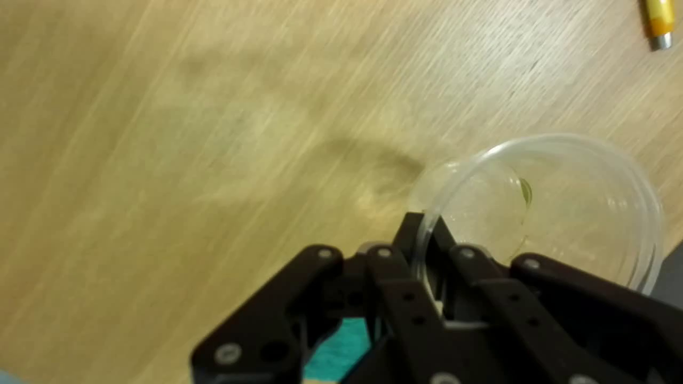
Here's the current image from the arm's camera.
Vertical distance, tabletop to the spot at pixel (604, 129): 0mm
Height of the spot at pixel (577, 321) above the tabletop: 172mm
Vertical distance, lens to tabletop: 261mm
